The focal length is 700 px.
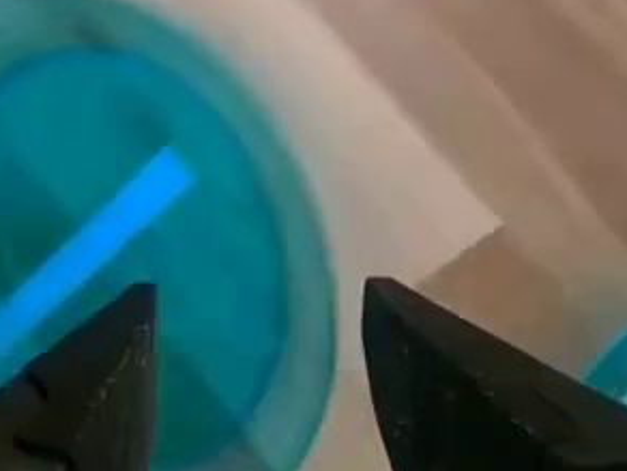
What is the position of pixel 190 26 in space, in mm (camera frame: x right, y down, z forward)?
(-30, -50, 163)

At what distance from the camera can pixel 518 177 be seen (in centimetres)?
15.0

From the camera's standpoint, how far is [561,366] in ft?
0.518

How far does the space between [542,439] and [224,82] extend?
4.70 inches

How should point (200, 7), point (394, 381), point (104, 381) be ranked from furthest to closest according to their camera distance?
point (200, 7), point (394, 381), point (104, 381)

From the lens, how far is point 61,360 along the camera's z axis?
0.242 ft

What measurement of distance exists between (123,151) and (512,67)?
0.315 ft

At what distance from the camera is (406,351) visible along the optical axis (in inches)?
3.57

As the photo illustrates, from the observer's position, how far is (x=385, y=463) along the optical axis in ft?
0.582

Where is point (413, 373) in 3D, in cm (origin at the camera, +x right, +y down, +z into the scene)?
(1.2, 1.7, 8.9)

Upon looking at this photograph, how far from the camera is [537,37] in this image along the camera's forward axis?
0.464 ft

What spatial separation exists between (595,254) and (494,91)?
38mm

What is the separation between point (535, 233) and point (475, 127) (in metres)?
0.025

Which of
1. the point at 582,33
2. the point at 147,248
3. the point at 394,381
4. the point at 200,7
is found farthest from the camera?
the point at 147,248

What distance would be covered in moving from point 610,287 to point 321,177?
0.206ft

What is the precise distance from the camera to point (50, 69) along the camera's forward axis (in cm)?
17.9

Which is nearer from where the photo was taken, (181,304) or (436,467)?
(436,467)

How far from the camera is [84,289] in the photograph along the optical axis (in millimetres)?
196

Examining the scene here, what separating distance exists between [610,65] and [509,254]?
0.042m

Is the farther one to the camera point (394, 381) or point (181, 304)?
point (181, 304)

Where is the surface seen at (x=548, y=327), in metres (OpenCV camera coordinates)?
(0.048, 0.019, 0.157)

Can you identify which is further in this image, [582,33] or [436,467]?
[582,33]

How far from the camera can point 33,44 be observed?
179 mm
